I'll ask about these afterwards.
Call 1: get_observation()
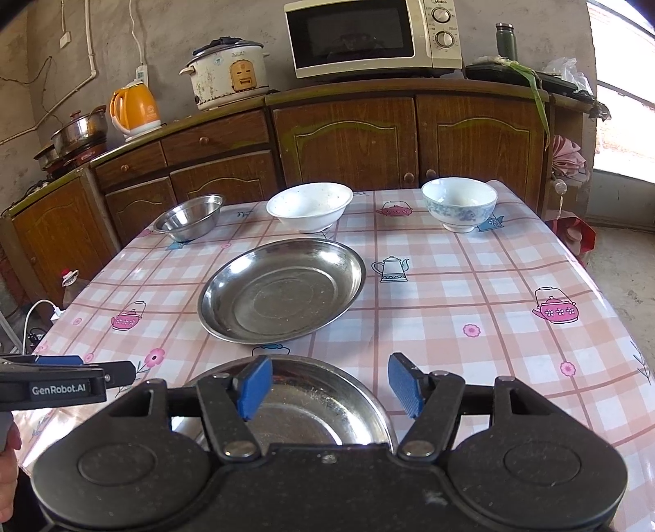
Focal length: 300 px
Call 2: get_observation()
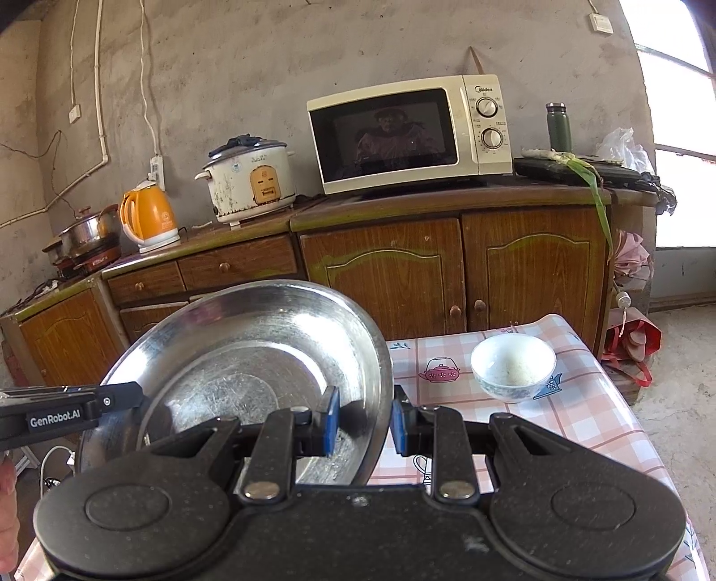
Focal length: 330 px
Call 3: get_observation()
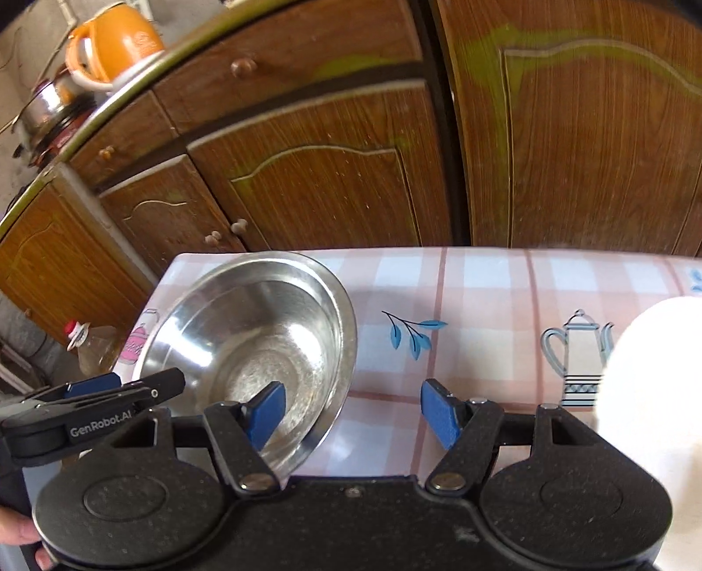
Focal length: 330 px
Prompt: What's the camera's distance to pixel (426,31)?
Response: ~22.9 cm.

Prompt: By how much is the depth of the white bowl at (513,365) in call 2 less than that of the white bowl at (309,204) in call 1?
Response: 9.0 cm.

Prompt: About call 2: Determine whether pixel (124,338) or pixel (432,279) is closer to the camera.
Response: Pixel (432,279).

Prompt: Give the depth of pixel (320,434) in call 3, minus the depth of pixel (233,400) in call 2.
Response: -3.9 cm.

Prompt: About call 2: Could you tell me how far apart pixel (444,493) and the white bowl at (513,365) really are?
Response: ~48.8 cm.

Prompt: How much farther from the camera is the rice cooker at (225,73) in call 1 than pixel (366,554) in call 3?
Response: 72.5 cm.

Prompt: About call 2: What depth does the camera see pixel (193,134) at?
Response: ~113.6 cm.

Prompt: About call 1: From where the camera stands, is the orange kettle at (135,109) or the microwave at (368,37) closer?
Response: The microwave.

